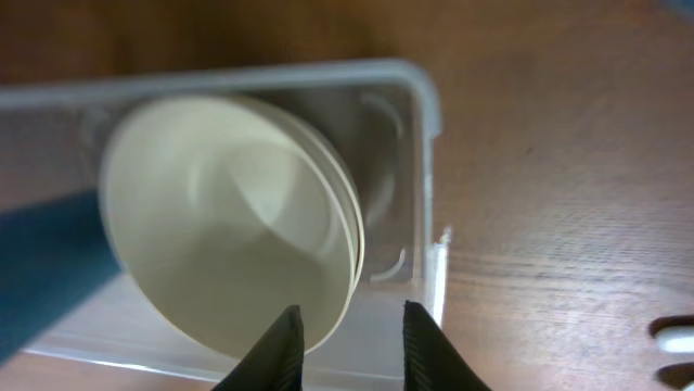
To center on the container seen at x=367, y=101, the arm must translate right.
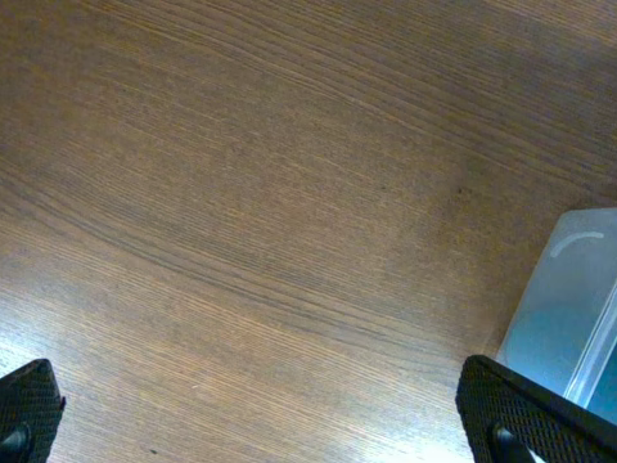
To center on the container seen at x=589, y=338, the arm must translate right.
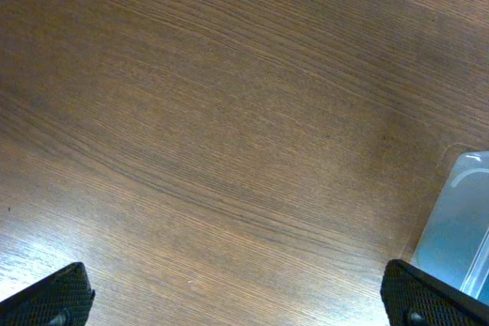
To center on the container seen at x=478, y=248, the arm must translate right.
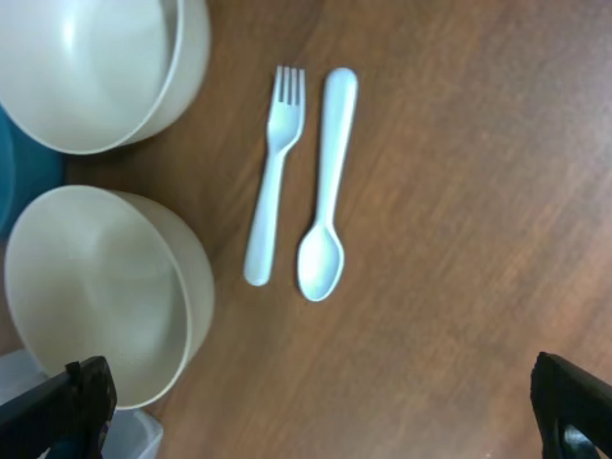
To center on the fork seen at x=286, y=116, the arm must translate left.
